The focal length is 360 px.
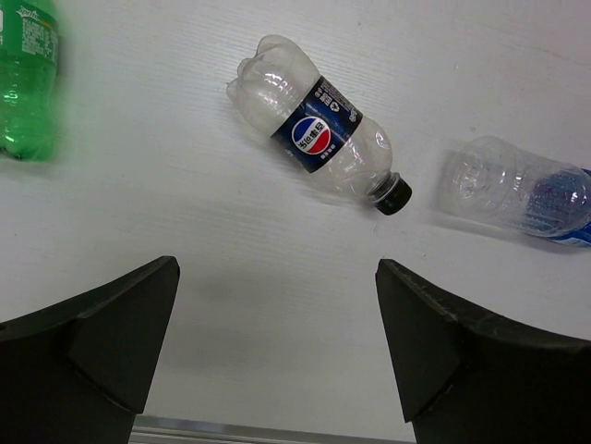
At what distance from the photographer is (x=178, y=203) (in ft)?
0.963

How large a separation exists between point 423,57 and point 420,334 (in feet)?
0.892

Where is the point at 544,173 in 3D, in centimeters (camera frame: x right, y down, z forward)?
(22.4, -4.5, 31.4)

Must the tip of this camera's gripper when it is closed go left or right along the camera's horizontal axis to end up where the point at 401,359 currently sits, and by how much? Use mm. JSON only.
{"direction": "right", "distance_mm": 42}

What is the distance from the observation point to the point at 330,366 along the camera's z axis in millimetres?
332

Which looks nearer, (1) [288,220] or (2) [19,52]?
(2) [19,52]

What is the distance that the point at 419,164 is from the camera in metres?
0.312

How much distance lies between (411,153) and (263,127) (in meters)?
0.134

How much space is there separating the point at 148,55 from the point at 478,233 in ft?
1.038

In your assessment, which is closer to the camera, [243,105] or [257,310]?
[243,105]

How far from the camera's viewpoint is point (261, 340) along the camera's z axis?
32.1cm

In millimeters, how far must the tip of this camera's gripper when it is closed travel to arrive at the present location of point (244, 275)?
165

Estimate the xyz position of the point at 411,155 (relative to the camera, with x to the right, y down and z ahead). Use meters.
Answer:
(0.105, -0.060, 0.310)

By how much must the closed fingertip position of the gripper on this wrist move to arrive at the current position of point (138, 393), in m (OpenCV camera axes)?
(-0.042, 0.037, -0.035)

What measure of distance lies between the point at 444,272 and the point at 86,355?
0.310m

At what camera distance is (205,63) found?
279mm

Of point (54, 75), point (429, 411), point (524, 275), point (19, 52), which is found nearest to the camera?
point (429, 411)

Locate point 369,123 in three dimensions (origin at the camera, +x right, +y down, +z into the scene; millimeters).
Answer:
(57, -71, 254)

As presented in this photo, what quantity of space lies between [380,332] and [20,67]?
0.338 metres

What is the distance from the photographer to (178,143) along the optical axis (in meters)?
0.286

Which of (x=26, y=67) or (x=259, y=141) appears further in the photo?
(x=259, y=141)

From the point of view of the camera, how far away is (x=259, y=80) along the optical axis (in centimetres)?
24.1

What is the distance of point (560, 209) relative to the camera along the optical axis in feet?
0.978

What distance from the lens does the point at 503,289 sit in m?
0.339

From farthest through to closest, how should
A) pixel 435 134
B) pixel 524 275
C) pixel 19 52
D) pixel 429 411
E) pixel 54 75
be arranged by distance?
pixel 524 275 > pixel 435 134 > pixel 54 75 > pixel 19 52 > pixel 429 411

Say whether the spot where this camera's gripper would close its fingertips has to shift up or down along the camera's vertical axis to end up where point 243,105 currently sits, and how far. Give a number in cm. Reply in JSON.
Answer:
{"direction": "up", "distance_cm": 10.1}

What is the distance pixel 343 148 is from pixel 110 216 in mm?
191
